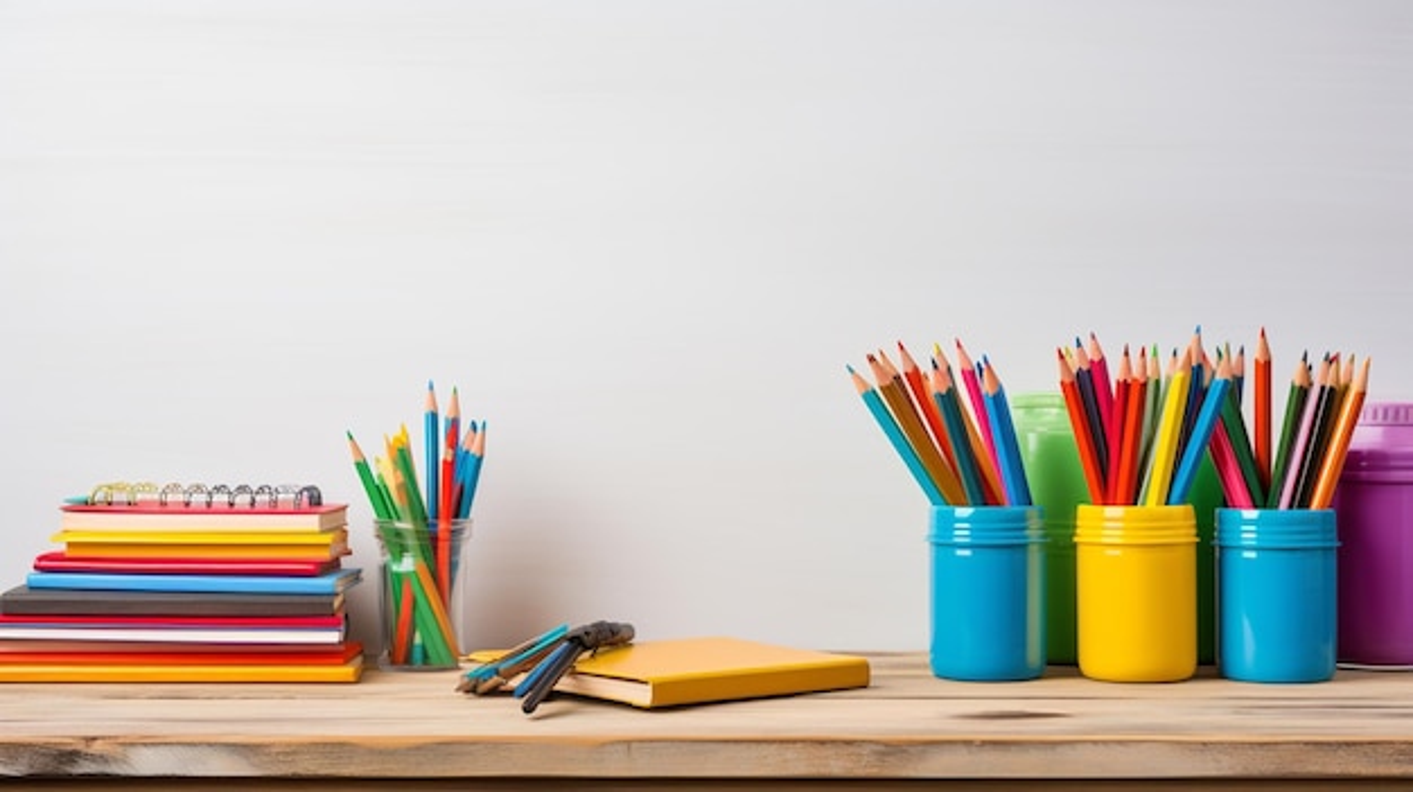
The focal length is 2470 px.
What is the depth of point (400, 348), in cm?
164.7
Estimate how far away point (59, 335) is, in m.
1.651
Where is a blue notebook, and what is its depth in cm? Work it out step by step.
Location: (199, 583)
Endpoints: (28, 581), (357, 581)
Size in pixels = 357 - 28 = 329 px
True size ~ 20.1 cm
Distance = focal length * true size / size in pixels = 2470 * 20.1 / 329 = 150.9 cm
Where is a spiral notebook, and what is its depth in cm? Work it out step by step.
Location: (202, 508)
Endpoints: (62, 508), (346, 508)
Size in pixels = 346 - 62 = 284 px
True size ~ 17.6 cm
Distance = focal length * true size / size in pixels = 2470 * 17.6 / 284 = 153.1 cm
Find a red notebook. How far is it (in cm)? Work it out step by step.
Location: (183, 565)
Endpoints: (34, 562), (337, 567)
Size in pixels = sqrt((337 - 34)**2 + (567 - 562)**2) = 303 px
True size ~ 18.6 cm
Distance = focal length * true size / size in pixels = 2470 * 18.6 / 303 = 151.6 cm
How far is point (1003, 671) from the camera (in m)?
1.472
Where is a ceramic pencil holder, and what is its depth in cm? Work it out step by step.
Location: (1136, 592)
Endpoints: (1131, 506), (1138, 680)
Size in pixels = sqrt((1138 - 1131)**2 + (680 - 506)**2) = 174 px
True size ~ 10.4 cm
Distance = focal length * true size / size in pixels = 2470 * 10.4 / 174 = 147.6 cm
